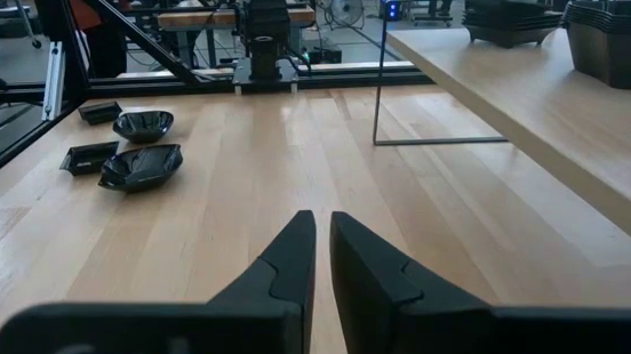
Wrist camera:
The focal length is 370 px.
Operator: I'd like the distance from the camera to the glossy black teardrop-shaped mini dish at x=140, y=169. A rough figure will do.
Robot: 17 in.
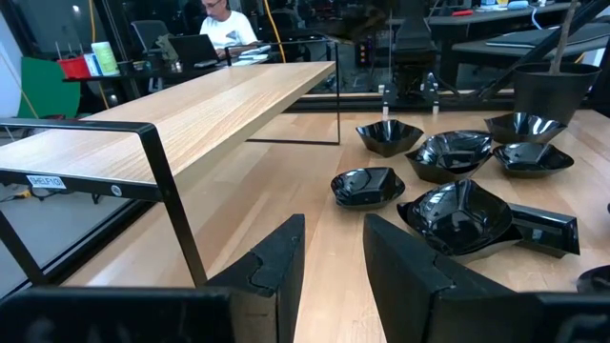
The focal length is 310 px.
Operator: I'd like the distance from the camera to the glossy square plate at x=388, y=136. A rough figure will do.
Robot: 20 in.
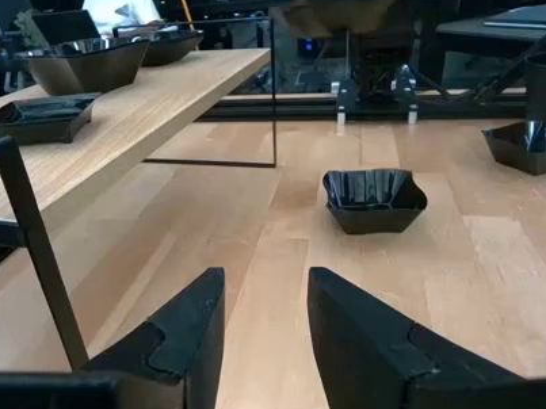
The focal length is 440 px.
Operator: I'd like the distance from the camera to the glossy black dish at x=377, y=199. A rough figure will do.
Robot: 16 in.
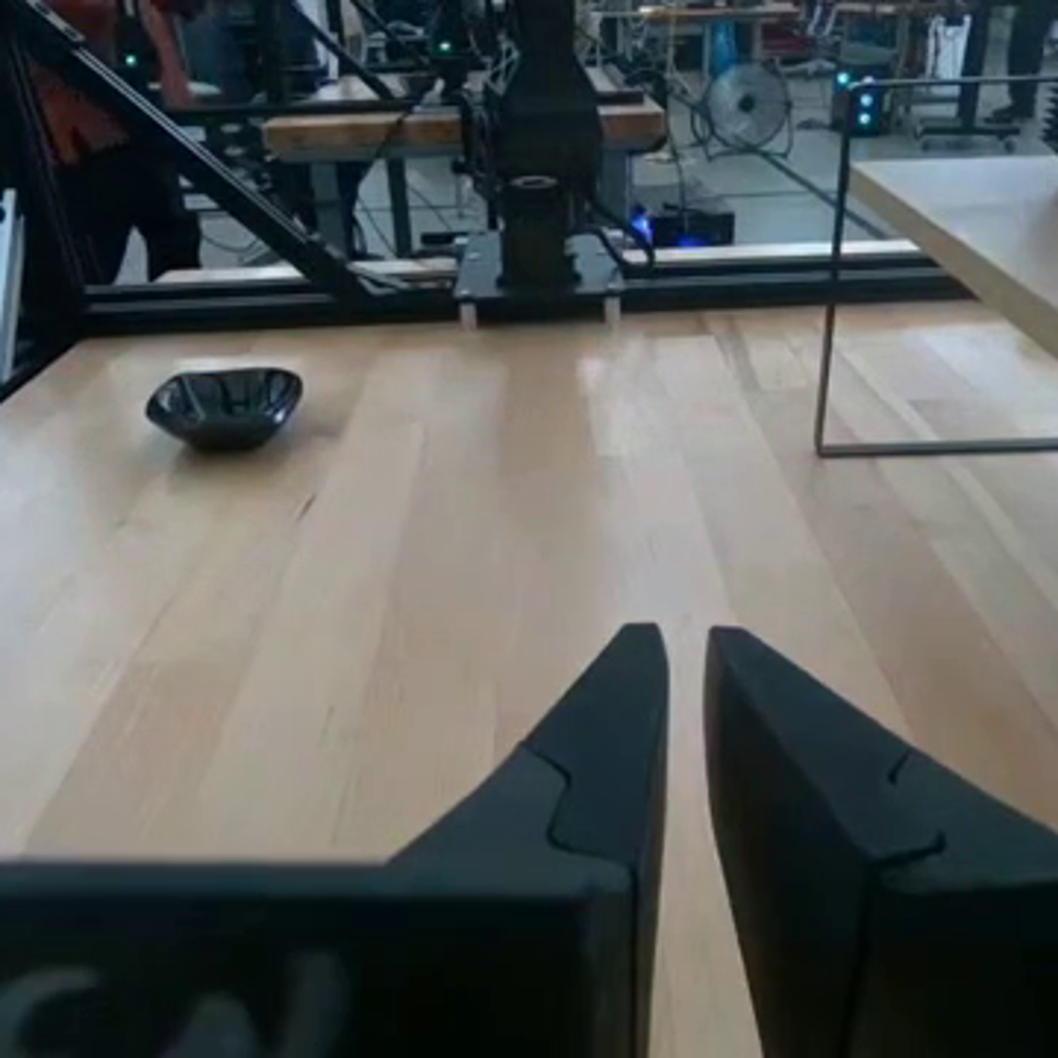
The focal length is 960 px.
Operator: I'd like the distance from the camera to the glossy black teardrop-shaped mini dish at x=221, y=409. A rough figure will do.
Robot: 22 in.
